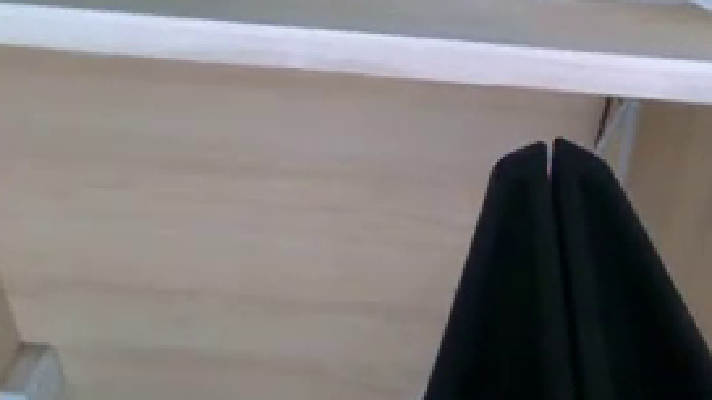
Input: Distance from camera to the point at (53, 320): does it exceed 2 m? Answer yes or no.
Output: No
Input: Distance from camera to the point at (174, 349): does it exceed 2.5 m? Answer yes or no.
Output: No
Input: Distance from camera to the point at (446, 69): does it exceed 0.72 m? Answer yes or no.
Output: No
